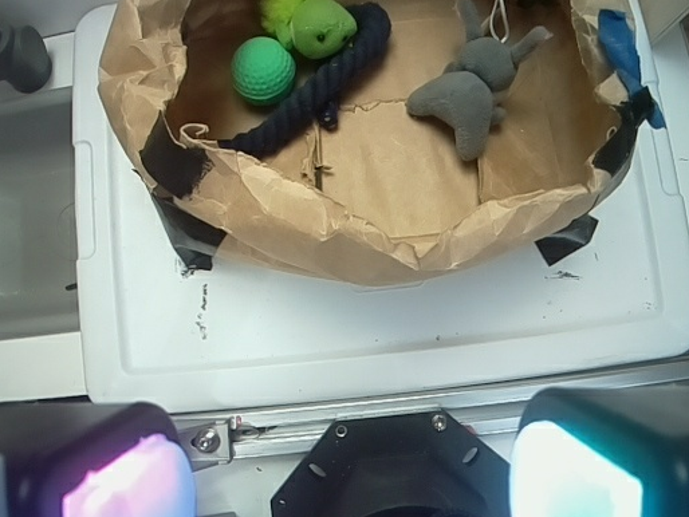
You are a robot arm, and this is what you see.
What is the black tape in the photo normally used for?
Sticking or holding things together
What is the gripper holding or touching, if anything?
Nothing
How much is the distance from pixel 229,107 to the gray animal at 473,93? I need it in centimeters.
Around 15.6 centimeters, point to point.
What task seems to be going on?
Picking up or sorting small toys
